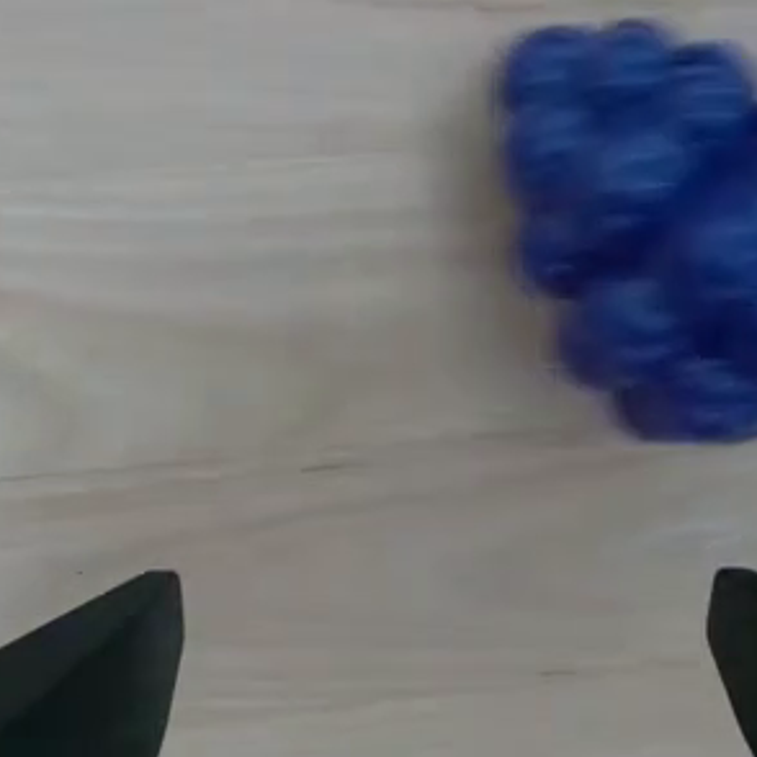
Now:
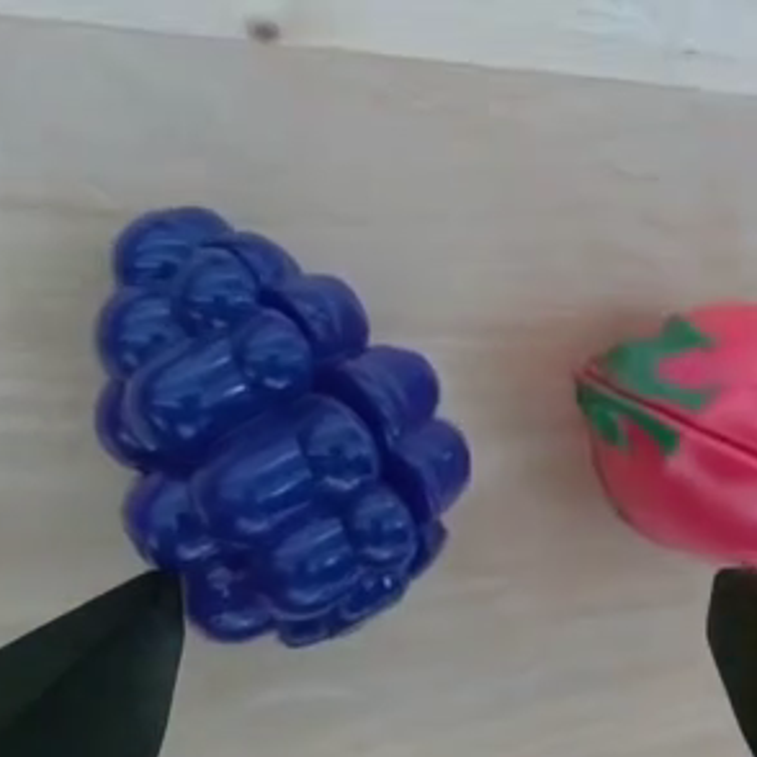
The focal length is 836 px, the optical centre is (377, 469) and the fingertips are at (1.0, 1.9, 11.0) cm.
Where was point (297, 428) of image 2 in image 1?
out of view
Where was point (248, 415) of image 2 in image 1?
[697, 186]
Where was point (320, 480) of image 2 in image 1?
out of view
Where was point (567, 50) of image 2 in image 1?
out of view
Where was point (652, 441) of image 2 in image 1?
out of view
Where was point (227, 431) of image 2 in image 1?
[676, 209]
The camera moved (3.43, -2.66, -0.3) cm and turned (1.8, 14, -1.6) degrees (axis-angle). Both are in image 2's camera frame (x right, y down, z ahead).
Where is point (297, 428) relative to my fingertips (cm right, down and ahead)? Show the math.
Match in image 1: out of view, so can't triangulate
Depth: about 11.0 cm
Right of the camera = (x - centre x) * depth / focal length = (297 - 377) * 11.0 / 836 = -1.1 cm
Down from the camera = (y - centre y) * depth / focal length = (428 - 469) * 11.0 / 836 = -0.5 cm
From the fingertips = (right, down, depth) - fingertips = (-1.1, -0.5, 11.0) - (1.0, 1.9, 11.0) = (-2.1, -2.4, 0.0) cm
Between the fingers? no
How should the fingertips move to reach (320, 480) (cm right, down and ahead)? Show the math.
Match in image 1: out of view, so can't triangulate
Depth: about 10.9 cm
Right of the camera = (x - centre x) * depth / focal length = (320 - 377) * 10.9 / 836 = -0.7 cm
Down from the camera = (y - centre y) * depth / focal length = (480 - 469) * 10.9 / 836 = 0.1 cm
From the fingertips = (right, down, depth) - fingertips = (-0.7, 0.1, 10.9) - (1.0, 1.9, 11.0) = (-1.7, -1.8, -0.1) cm
Between the fingers? maybe
